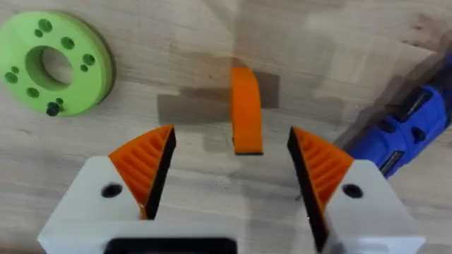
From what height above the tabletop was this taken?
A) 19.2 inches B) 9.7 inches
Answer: B
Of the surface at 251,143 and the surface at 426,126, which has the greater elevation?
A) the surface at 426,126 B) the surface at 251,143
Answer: B
